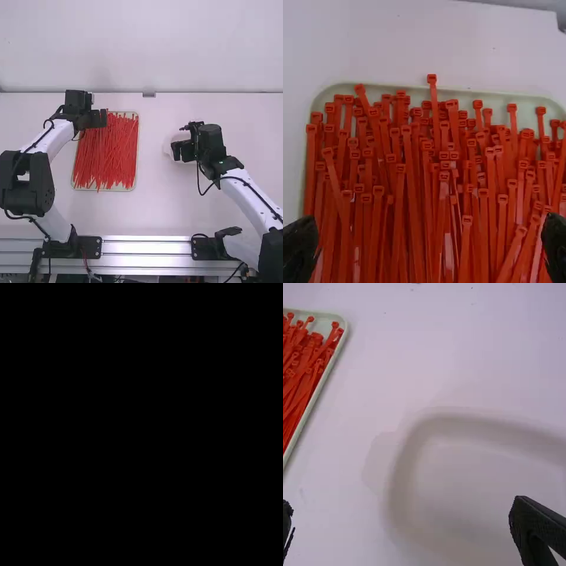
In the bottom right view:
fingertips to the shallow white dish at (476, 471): 0.17m.
